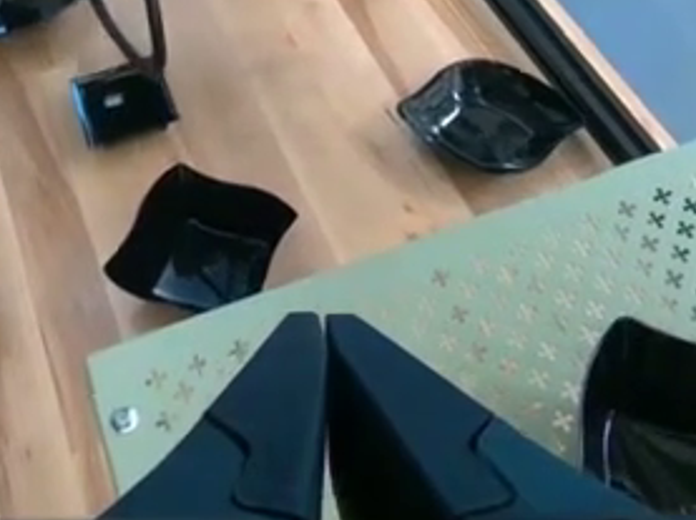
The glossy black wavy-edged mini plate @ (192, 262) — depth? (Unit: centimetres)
Maybe 45.6 centimetres.
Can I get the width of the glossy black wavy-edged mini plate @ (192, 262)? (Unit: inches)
Approximately 3.2 inches.
